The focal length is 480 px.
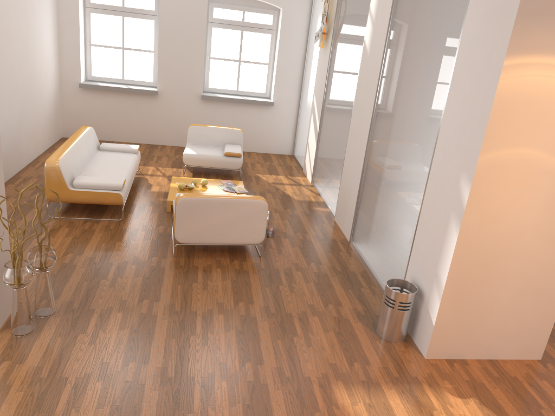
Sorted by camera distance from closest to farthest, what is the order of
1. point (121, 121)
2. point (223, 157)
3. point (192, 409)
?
1. point (192, 409)
2. point (223, 157)
3. point (121, 121)

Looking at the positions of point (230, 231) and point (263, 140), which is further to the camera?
point (263, 140)

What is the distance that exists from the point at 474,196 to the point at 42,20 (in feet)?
22.7

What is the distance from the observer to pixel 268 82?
921 cm

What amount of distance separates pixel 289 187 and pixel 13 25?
433cm

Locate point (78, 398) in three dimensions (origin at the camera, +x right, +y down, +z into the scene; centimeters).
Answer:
(-122, 117, 293)

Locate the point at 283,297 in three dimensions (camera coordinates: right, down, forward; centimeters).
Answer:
(6, 80, 434)

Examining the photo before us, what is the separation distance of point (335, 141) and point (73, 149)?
11.0ft

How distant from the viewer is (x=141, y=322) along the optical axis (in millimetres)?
3735

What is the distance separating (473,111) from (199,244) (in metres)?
2.81

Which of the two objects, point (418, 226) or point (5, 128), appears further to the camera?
point (5, 128)

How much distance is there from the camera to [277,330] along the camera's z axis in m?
3.84

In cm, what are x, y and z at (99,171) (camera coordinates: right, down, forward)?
(-220, -45, 593)

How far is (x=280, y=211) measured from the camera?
6.40 m

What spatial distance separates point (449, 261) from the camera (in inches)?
136

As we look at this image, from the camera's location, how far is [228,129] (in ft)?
25.8

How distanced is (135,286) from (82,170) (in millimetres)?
2323

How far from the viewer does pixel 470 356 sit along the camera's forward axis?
12.3ft

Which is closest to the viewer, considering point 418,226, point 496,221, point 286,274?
point 496,221

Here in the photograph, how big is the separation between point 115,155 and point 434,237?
4718mm

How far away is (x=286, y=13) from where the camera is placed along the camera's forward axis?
8499mm

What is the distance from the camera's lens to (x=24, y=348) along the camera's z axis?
330 centimetres

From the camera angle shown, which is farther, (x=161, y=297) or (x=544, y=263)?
(x=161, y=297)
